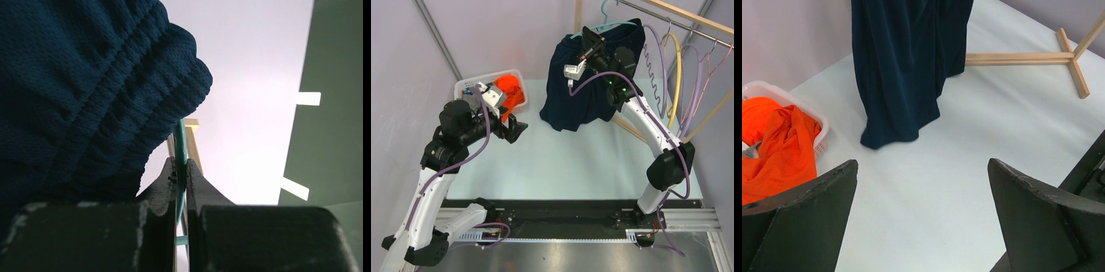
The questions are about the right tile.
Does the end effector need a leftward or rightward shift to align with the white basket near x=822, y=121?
That's left.

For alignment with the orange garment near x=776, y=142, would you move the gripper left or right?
Looks like left.

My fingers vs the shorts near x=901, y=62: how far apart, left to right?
Looks like 5cm left.

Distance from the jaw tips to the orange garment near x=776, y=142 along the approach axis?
Approx. 18cm.

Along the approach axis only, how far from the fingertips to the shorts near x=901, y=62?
Roughly 33cm ahead of the tips.

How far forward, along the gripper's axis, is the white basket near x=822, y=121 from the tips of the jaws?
Close to 25cm.

